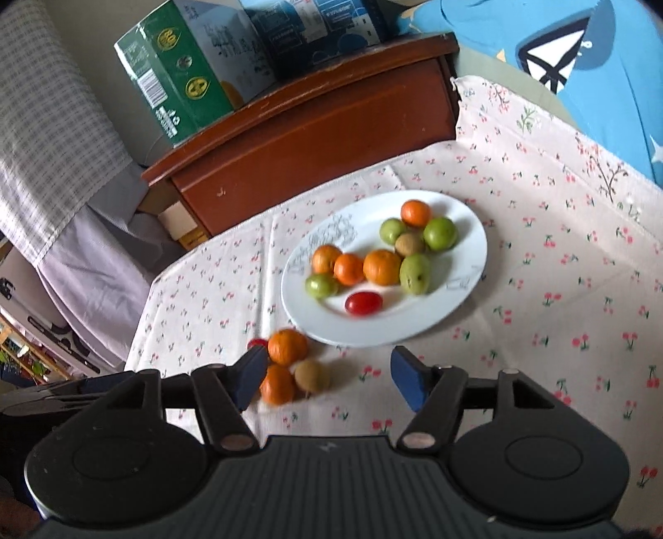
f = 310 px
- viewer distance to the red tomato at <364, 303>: 10 in
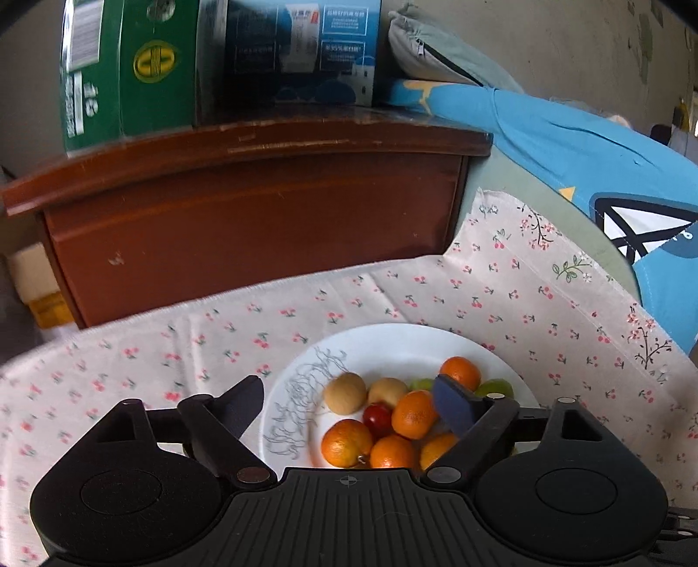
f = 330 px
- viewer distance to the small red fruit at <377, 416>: 8 in
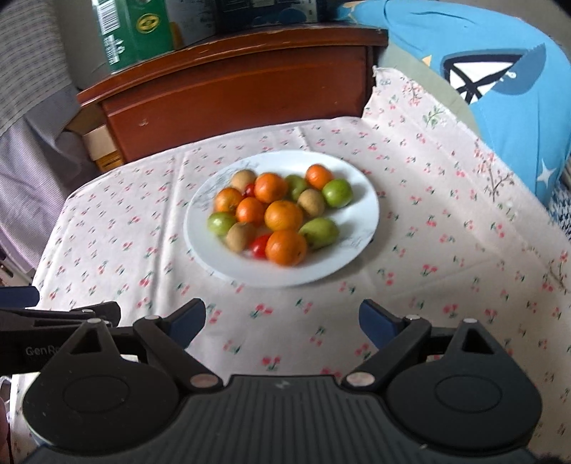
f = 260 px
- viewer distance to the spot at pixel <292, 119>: 16 in
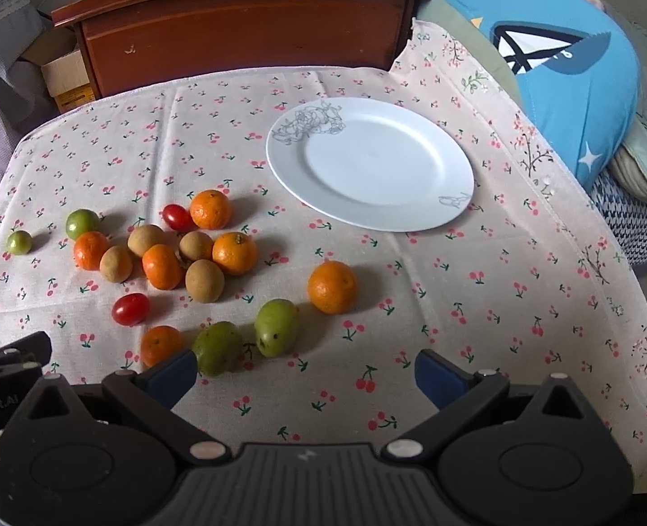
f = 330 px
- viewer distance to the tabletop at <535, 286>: 10 in
